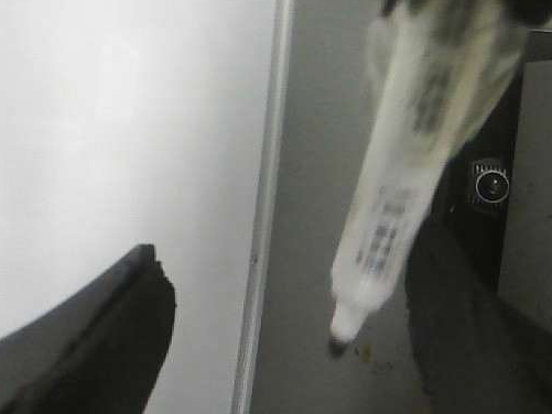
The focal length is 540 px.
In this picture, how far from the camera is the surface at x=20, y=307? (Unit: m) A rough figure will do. 0.27 metres.
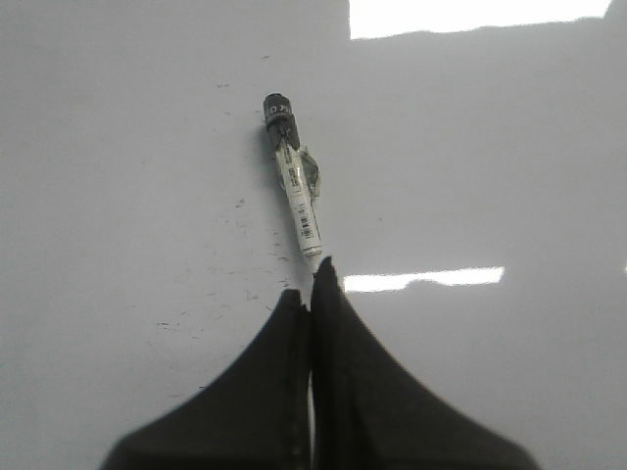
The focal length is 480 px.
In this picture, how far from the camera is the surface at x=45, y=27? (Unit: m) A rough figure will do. 0.37 metres.
